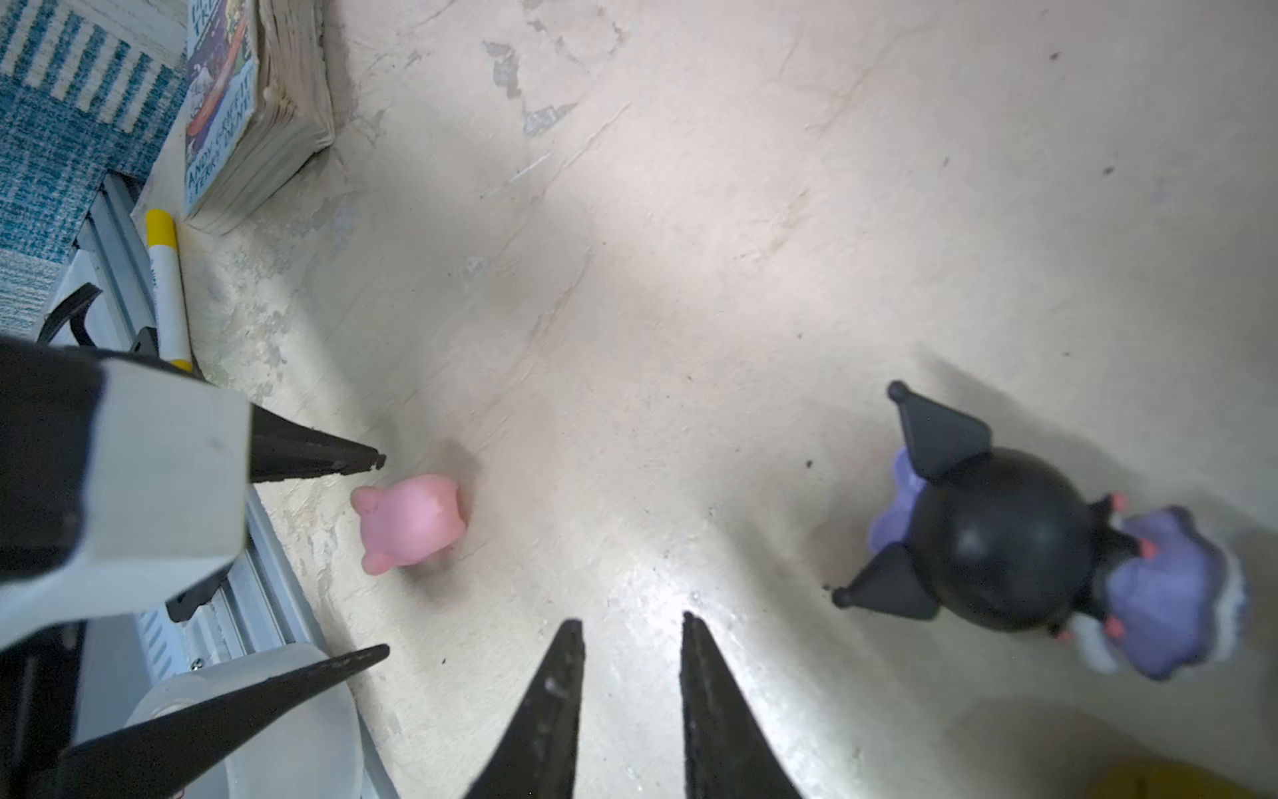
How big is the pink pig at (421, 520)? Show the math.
True span ≈ 4.0 cm
Edge pixels: (360, 532), (459, 513)
Span in pixels = sqrt((459 - 360)^2 + (532 - 513)^2) = 101 px
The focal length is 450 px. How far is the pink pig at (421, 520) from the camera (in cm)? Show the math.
Depth = focal length * true span / span in pixels = 450 * 4.0 / 101 = 17.8 cm
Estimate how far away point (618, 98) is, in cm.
18.5
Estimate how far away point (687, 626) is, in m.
0.091
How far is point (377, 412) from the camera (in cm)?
22.3
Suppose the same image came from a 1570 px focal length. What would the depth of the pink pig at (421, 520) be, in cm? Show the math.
Depth = focal length * true span / span in pixels = 1570 * 4.0 / 101 = 62.2 cm
